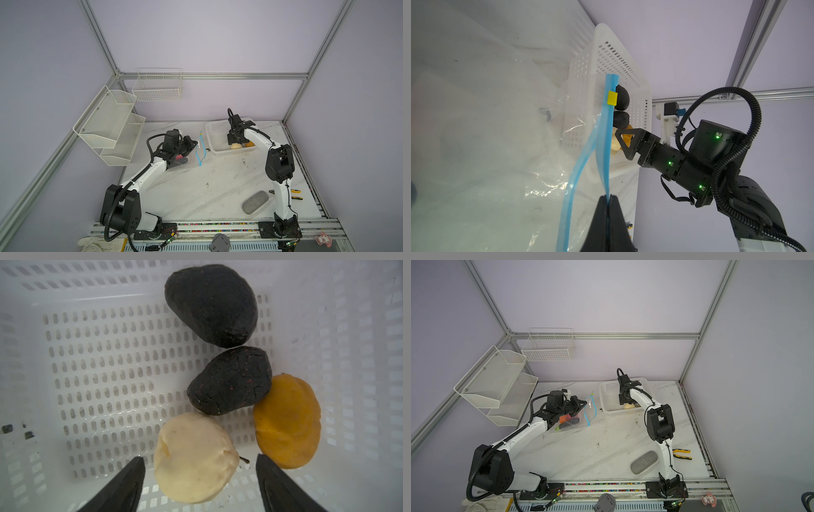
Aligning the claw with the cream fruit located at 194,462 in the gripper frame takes 0 cm to the left and 1 cm down.
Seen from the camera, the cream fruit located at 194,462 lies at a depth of 11 cm.
